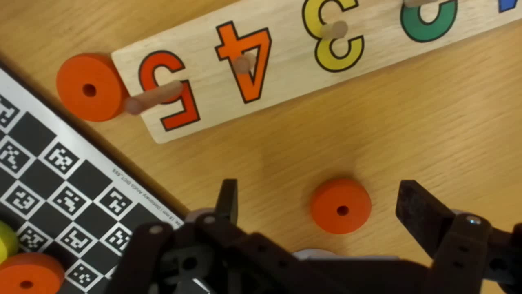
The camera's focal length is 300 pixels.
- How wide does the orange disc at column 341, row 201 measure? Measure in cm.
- 3.8 cm wide.
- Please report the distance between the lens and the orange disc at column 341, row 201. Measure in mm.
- 184 mm.
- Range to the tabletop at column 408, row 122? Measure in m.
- 0.176 m or so.
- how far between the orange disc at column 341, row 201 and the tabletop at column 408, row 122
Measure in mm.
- Best guess: 61 mm.
